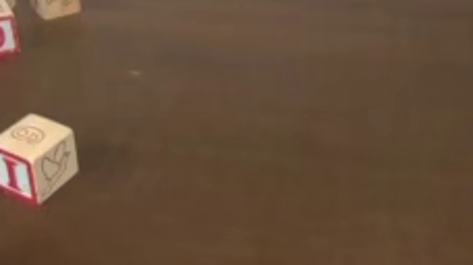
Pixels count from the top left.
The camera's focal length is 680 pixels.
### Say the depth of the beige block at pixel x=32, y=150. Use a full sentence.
The camera sees the beige block at pixel x=32, y=150 at a depth of 33.1 cm.

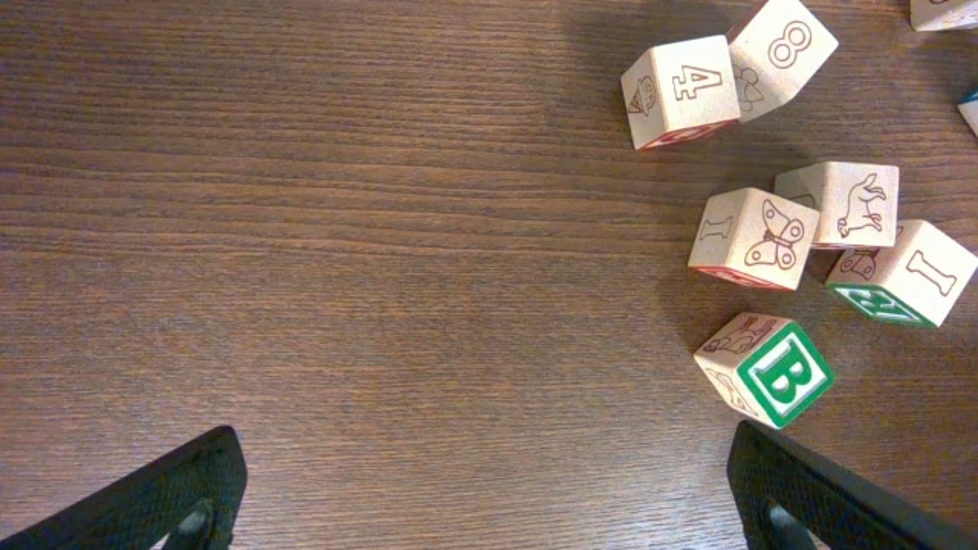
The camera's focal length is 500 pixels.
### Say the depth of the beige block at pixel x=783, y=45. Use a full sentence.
The camera sees the beige block at pixel x=783, y=45 at a depth of 17.6 cm.

